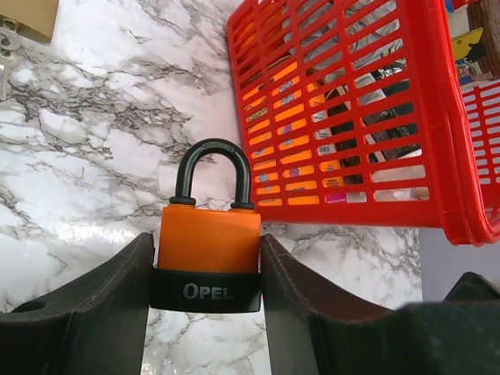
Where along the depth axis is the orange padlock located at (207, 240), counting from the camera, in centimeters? ~13.6 centimeters.
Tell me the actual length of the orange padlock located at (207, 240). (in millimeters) ~69 millimeters.
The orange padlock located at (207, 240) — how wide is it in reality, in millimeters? ~40 millimeters.
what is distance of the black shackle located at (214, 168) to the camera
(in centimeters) ~39.4 centimeters.
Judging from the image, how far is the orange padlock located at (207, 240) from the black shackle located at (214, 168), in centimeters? ~26.3 centimeters.
